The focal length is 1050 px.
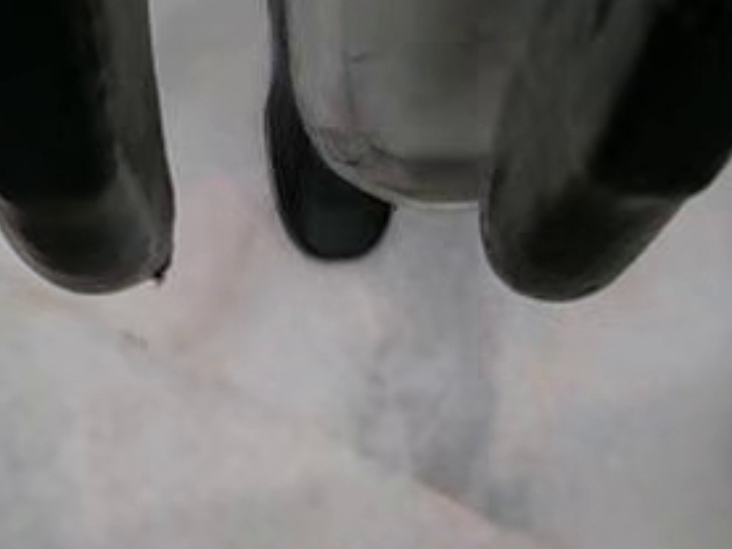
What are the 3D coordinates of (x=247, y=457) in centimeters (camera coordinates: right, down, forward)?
(-6.8, 10.5, 59.8)

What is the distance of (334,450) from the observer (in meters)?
0.604

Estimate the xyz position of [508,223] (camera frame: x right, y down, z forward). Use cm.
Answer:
(1.3, -0.5, 9.9)

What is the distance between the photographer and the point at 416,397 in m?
0.609

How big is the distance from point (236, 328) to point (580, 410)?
8.08 inches

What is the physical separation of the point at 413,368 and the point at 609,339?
0.116 meters

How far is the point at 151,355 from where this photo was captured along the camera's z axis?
59.5 cm

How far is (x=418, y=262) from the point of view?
23.78 inches

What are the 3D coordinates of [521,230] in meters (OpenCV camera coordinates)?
(0.014, -0.004, 0.096)

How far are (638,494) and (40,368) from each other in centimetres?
35.3

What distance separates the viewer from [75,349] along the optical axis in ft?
1.934

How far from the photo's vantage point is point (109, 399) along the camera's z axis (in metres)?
0.591

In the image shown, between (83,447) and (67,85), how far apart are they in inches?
21.72

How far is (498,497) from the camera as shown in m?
0.613

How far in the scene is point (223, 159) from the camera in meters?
0.601

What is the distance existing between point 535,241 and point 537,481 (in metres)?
0.543

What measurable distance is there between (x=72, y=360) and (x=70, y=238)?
525mm

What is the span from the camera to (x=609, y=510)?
0.619 metres
